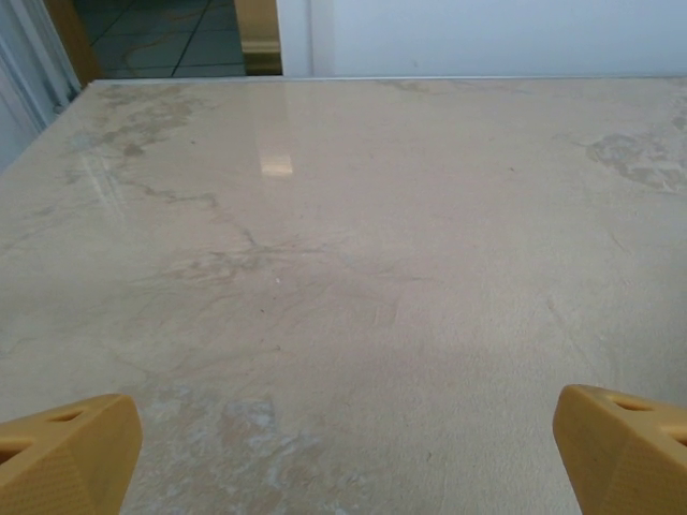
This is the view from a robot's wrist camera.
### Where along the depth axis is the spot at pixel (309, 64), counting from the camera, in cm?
51.1 cm

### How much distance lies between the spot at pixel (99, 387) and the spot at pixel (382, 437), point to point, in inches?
5.1 in

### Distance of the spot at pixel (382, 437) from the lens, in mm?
172 mm

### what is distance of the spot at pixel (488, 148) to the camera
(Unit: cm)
33.0 cm

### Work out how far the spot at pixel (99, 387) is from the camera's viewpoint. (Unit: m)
0.189 m

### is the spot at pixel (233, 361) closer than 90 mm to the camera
no

